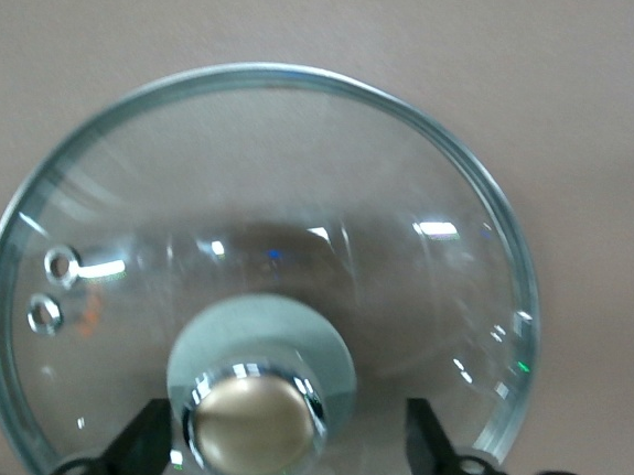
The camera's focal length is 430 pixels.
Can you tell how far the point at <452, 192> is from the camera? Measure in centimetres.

18 centimeters

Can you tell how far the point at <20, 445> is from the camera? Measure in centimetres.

19 centimeters

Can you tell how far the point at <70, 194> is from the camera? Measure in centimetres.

17 centimeters

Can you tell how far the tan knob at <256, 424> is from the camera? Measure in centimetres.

13 centimeters

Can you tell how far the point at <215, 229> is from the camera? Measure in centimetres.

18 centimeters

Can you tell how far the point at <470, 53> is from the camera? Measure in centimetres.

17 centimeters

